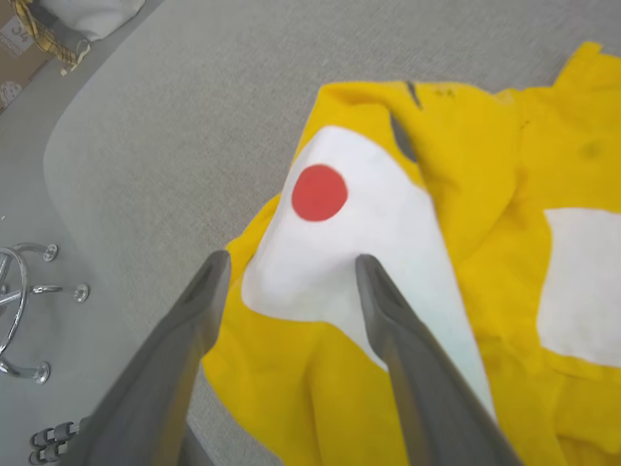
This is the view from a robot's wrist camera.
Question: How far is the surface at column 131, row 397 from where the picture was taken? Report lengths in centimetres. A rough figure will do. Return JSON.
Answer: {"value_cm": 6}

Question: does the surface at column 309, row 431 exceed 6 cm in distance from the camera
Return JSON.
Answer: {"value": true}

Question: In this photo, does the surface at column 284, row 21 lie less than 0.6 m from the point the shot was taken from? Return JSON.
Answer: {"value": true}

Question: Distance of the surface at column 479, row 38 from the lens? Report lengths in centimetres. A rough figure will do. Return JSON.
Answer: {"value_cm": 19}

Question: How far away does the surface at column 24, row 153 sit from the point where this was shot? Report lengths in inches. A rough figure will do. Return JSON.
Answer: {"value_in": 39}

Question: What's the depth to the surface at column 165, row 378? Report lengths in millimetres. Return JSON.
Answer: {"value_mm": 64}

